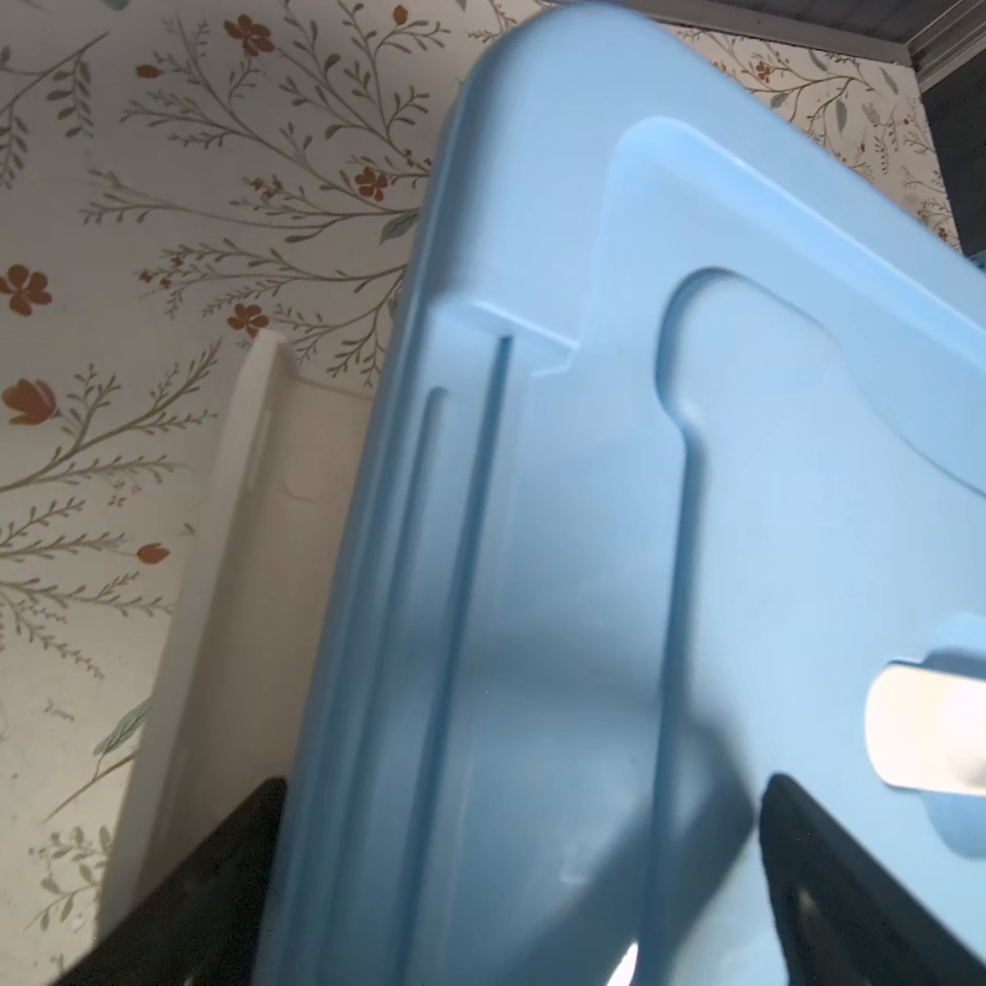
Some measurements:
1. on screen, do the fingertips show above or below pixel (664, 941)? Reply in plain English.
The fingertips appear above pixel (664, 941) in the photo.
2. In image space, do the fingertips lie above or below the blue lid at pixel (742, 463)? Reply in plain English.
In the image, the fingertips are below the blue lid at pixel (742, 463).
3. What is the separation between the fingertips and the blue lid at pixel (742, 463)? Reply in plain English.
72mm.
